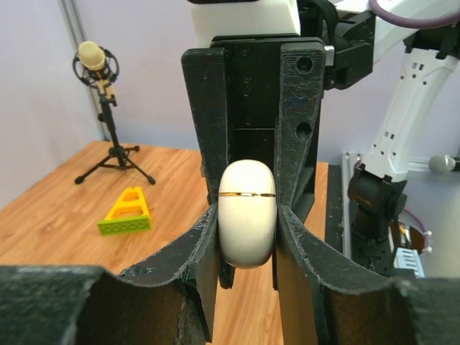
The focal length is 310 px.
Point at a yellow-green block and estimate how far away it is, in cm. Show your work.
Location: (113, 226)
Edge pixels: (99, 228), (149, 222)
Size in pixels = sqrt((149 - 99)^2 + (228 - 222)^2) = 50 px
Actual size: about 9.7 cm
Distance from the camera = focal length * actual size / size in pixels = 310 * 9.7 / 50 = 60.1 cm
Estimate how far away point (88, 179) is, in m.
0.778
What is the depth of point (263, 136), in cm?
18.9
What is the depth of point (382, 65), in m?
0.717
